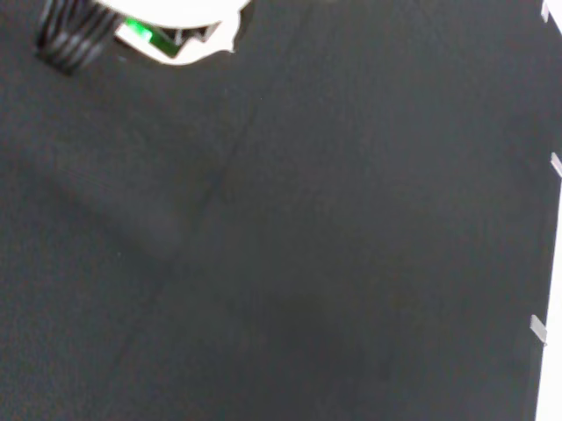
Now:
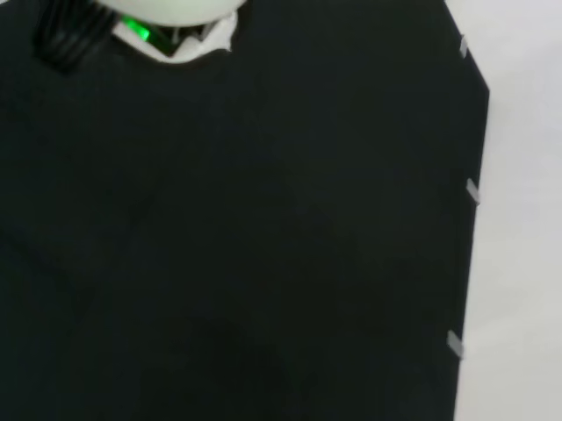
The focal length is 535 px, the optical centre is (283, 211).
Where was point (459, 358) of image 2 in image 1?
[543, 343]
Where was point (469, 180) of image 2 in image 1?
[553, 154]
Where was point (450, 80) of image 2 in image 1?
[533, 46]
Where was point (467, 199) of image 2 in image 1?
[552, 173]
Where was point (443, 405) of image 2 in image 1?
[525, 392]
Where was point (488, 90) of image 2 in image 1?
out of view
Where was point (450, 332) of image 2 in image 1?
[534, 317]
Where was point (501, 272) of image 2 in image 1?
out of view
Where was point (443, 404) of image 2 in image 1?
[526, 391]
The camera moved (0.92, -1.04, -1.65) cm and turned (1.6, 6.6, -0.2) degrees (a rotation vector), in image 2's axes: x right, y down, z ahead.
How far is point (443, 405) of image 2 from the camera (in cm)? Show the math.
Match in image 1: (525, 392)
Lens distortion: small
Corrected for the turn = (525, 392) rotated by (-1.6, -6.6, 0.2) degrees = (455, 401)
Disparity in x = 455 - 443 = 12 px
Pixels from centre = 455 - 283 = 172 px
Depth = (focal length * move right - pixels from centre * move ahead) / disparity = (535 * 0.92 - 172 * (-1.65)) / 12 = (492.2 - (-283.8)) / 12 = 776 / 12 = 64.7 cm
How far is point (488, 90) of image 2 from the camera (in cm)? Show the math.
Match in image 1: out of view, so can't triangulate
Estimated depth: about 102.1 cm
